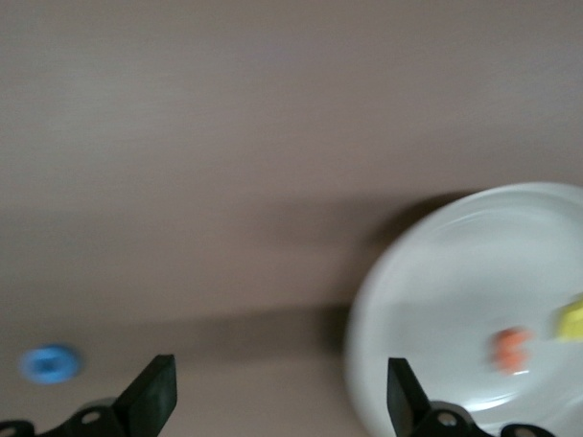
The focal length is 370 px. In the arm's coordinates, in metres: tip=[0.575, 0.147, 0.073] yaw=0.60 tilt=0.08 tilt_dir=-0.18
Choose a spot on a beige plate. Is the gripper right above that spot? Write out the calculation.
Beige plate: at (451, 316)
Where the gripper would land: (284, 303)
Offset right in the image ~ 0.109 m
Offset up in the image ~ -0.012 m
Image right, in the arm's axes = (cos(yaw), sin(yaw)) = (cos(0.60), sin(0.60)) = (0.825, 0.565)
Image up, in the arm's axes = (-sin(yaw), cos(yaw)) = (-0.565, 0.825)
Move = offset right * image right + offset up * image up = 0.109 * (0.825, 0.565) + (-0.012) * (-0.565, 0.825) = (0.097, 0.052) m
Target = tip + move = (0.575, 0.147) + (0.097, 0.052) = (0.672, 0.199) m
Distance to move = sqrt(0.097**2 + 0.052**2) = 0.110 m
Lined up (within 0.02 m)? 0.110 >= 0.02, so no
